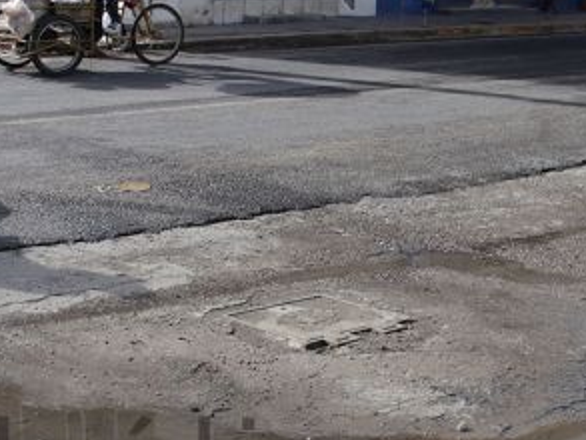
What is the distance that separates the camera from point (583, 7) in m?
28.6

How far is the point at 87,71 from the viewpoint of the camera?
14.8 m

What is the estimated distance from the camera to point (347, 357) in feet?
17.9

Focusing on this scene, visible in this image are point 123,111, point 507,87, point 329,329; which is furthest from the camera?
point 507,87

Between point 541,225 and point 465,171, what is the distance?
1.51 metres

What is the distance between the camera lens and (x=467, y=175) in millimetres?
9280

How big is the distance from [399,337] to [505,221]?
2.47m

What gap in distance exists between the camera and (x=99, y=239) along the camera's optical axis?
23.4ft

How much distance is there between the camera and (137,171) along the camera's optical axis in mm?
8878

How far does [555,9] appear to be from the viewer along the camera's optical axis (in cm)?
2783

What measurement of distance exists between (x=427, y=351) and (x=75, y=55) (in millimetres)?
9679

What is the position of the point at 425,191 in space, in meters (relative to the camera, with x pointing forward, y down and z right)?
(8.72, -0.19, 0.88)

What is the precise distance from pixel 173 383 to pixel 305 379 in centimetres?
53

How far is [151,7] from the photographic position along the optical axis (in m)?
15.6

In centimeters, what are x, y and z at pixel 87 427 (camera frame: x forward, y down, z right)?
(460, 75, -74)

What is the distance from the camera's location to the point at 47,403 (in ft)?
15.8

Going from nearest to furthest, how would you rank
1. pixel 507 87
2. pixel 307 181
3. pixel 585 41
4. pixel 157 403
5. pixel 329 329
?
pixel 157 403, pixel 329 329, pixel 307 181, pixel 507 87, pixel 585 41

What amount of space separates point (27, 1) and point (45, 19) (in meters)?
0.60

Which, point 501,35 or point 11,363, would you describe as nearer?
point 11,363

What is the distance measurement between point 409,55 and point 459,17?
714 centimetres

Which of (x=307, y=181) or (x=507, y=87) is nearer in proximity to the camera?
(x=307, y=181)

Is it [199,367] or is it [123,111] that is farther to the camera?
[123,111]

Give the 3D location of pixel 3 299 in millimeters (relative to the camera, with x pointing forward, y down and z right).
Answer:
(5985, 373, -1367)
